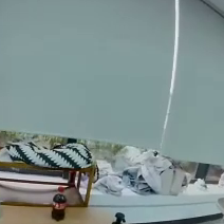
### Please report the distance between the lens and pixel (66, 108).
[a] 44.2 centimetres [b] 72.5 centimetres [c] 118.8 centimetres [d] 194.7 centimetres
[c] 118.8 centimetres

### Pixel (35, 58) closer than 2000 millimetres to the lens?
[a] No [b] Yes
[b] Yes

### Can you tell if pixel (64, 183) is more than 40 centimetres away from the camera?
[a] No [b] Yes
[b] Yes

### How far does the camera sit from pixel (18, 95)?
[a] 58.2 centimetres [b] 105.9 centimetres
[b] 105.9 centimetres

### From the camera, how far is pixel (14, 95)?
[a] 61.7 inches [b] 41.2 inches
[b] 41.2 inches

